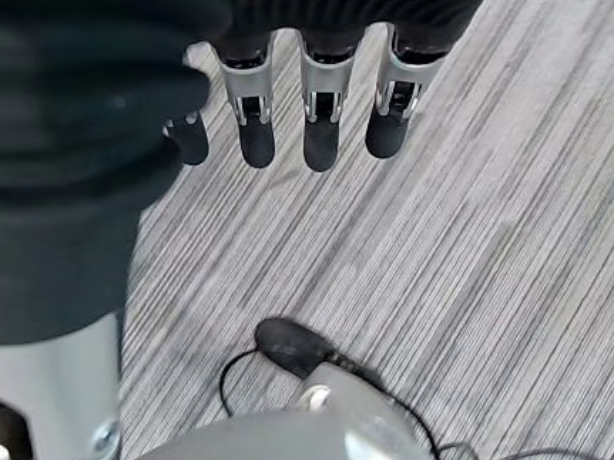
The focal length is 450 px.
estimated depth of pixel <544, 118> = 62.5 centimetres
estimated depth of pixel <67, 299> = 5.8 centimetres
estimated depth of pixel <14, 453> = 6.8 centimetres
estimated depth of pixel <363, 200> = 61.6 centimetres
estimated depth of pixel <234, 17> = 9.0 centimetres
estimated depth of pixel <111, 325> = 6.7 centimetres
